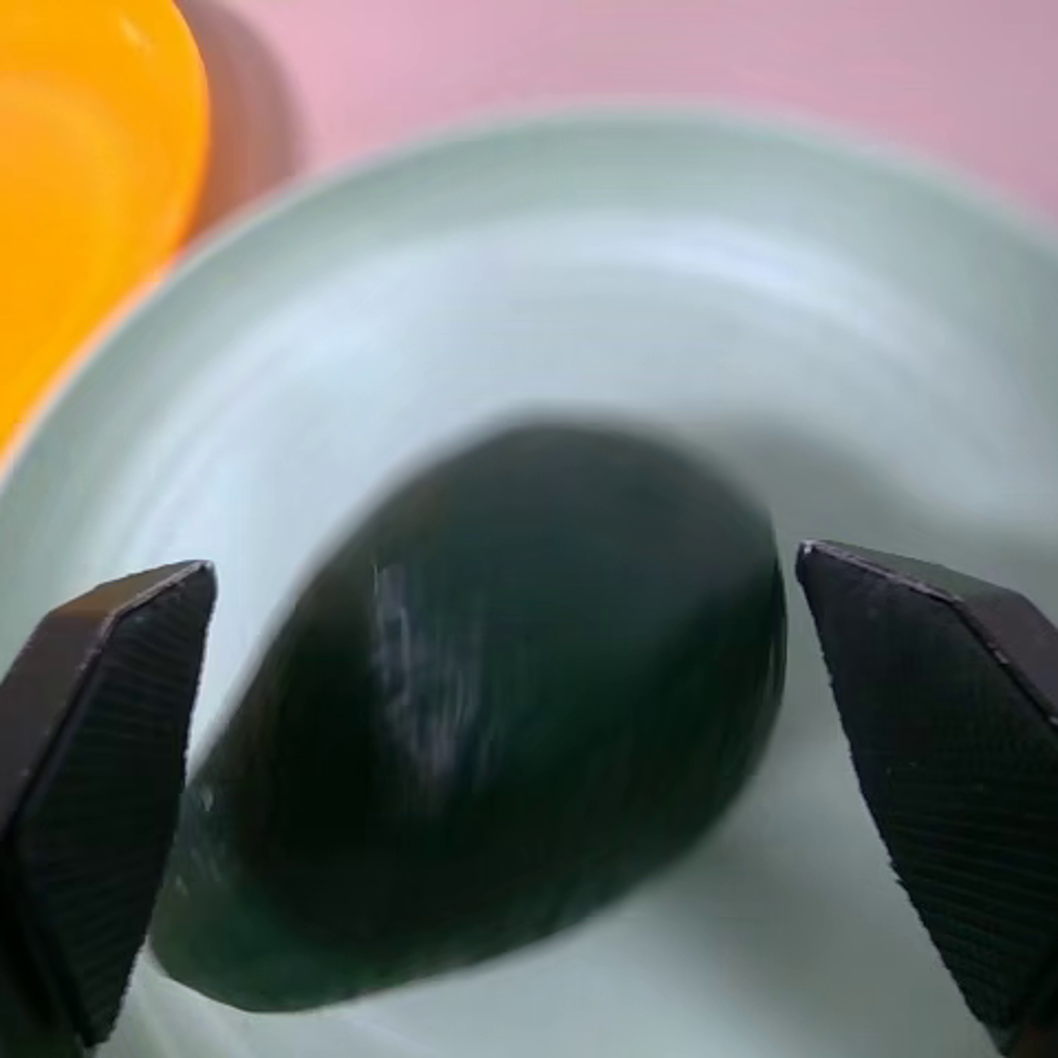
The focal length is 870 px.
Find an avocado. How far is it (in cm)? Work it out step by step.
Location: (512, 699)
Edge pixels: (294, 608), (643, 877)
Apparent size = √((643 - 294)² + (877 - 608)²) = 441 px
Physical size ≈ 4.8 cm
Depth = focal length × physical size / apparent size = 870 × 4.8 / 441 = 9.5 cm
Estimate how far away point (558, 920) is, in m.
0.093
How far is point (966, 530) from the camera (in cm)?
13.1
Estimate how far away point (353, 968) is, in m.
0.089
